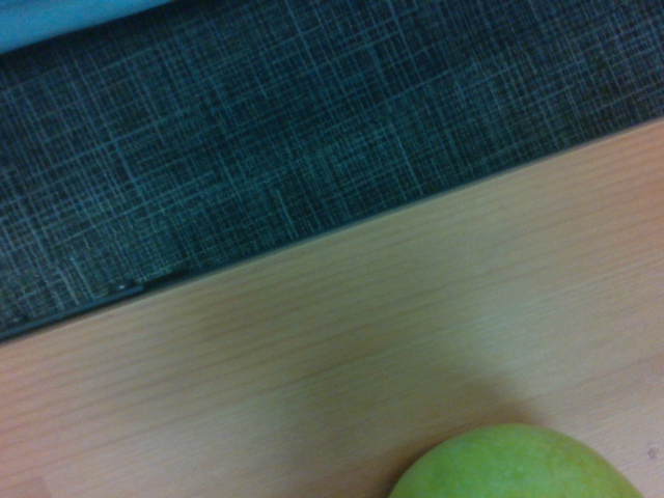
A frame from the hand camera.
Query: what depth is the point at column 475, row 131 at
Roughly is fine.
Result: about 69 cm
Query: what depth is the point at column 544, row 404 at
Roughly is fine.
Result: about 21 cm
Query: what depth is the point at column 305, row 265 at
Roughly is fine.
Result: about 21 cm
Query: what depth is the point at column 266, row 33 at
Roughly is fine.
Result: about 66 cm
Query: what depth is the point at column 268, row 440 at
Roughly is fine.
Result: about 21 cm
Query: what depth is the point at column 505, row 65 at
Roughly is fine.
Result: about 69 cm
